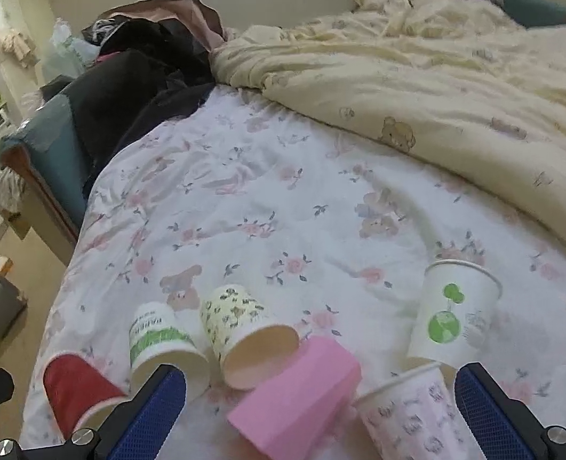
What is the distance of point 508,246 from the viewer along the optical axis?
0.284 m

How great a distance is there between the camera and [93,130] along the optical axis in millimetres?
581

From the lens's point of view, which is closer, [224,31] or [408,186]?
[408,186]

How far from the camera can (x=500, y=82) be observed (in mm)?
432

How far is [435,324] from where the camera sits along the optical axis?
211mm

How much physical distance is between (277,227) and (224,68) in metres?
0.648

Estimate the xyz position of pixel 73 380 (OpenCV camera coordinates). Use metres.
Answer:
(-0.191, 0.123, 0.225)

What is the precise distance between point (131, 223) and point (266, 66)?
43.9 centimetres

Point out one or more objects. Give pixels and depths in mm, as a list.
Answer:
- green globe (449, 320): 207 mm

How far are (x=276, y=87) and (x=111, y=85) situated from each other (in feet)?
1.351

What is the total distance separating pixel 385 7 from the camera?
95.0cm

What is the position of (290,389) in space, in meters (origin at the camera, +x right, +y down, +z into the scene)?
(0.003, 0.107, 0.203)

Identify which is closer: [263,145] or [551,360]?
[551,360]

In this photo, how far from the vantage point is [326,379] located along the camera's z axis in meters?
0.208

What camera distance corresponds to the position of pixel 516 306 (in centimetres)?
23.8

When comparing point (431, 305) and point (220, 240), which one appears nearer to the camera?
point (431, 305)

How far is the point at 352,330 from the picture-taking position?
28.2 centimetres

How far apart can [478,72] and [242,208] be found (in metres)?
0.501
